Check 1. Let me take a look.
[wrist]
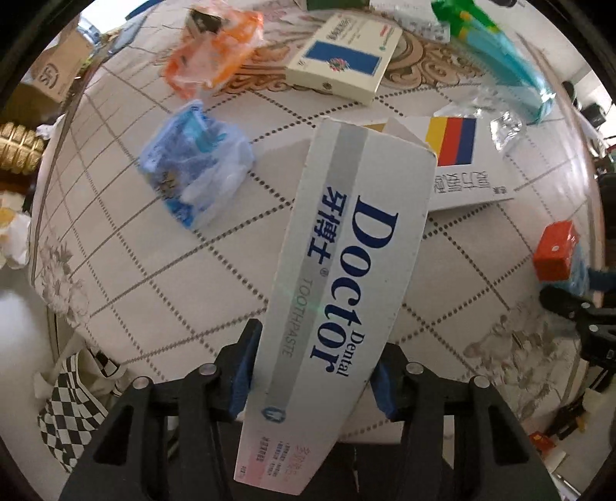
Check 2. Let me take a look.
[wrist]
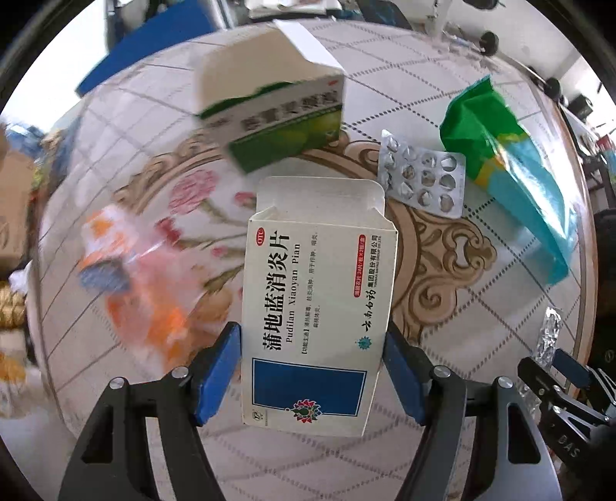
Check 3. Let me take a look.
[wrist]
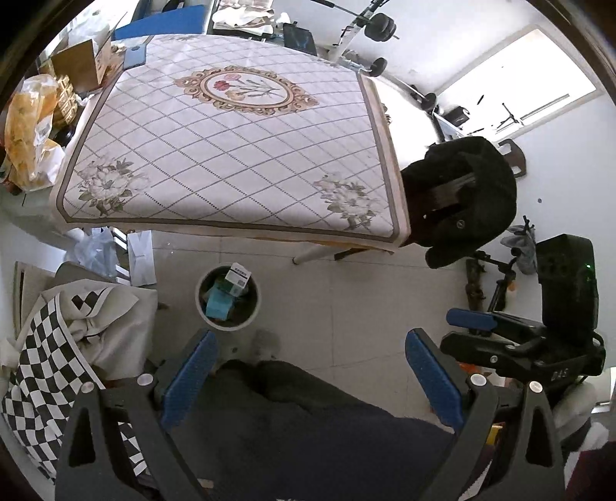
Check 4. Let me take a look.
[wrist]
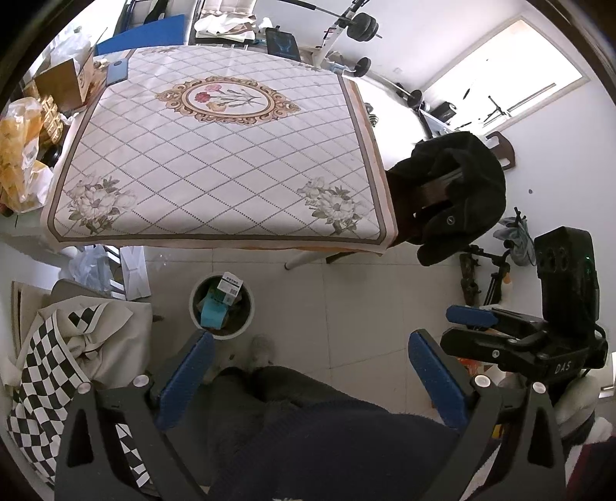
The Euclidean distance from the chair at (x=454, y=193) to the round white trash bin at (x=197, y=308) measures 119cm.
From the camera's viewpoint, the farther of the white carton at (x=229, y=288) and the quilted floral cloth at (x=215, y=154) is the white carton.
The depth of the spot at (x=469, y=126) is 273cm.
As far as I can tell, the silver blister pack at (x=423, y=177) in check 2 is 19cm from the camera.
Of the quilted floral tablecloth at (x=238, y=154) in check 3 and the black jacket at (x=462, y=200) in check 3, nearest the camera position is the quilted floral tablecloth.
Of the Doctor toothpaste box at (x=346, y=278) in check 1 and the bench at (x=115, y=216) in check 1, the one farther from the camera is the bench.
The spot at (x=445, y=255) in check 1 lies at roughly 17cm from the camera.
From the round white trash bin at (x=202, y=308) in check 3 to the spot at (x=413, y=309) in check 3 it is 134cm.
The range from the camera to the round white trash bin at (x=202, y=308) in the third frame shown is 77cm.
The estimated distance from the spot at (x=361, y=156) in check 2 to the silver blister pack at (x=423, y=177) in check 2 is 6cm.
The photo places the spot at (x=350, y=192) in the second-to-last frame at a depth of 53cm.
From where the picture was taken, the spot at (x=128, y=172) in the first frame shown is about 22cm away.
